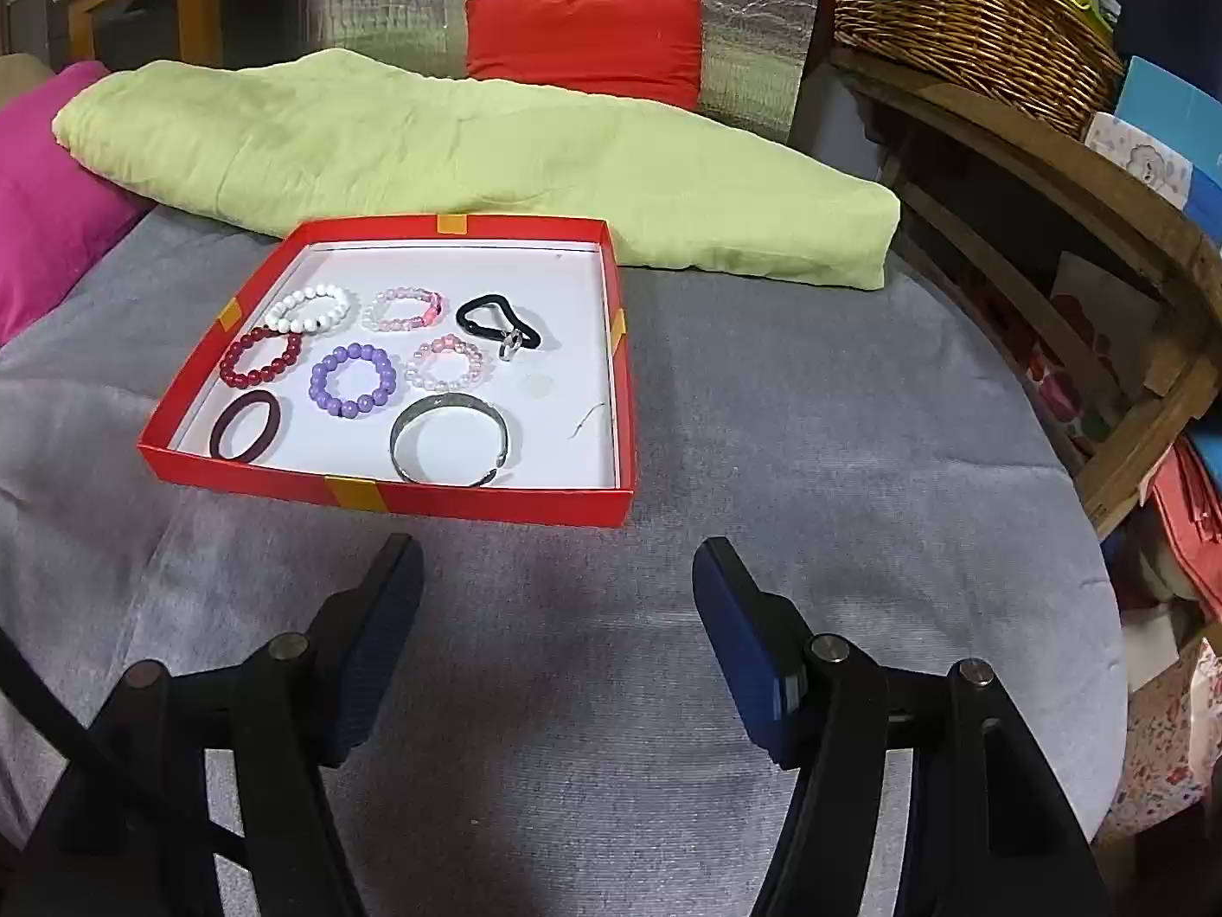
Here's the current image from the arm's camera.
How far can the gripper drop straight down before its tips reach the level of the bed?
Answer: 9.8cm.
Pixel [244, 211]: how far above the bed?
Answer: 4.2cm.
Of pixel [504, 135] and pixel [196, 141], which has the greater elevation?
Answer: Pixel [196, 141].
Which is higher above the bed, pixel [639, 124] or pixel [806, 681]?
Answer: Pixel [806, 681].
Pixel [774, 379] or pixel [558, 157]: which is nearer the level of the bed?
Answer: Pixel [774, 379].
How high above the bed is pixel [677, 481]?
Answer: 0.0cm.
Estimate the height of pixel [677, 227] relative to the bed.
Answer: 3.8cm.
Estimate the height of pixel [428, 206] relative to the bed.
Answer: 3.8cm.
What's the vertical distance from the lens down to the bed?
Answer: 21.2cm.
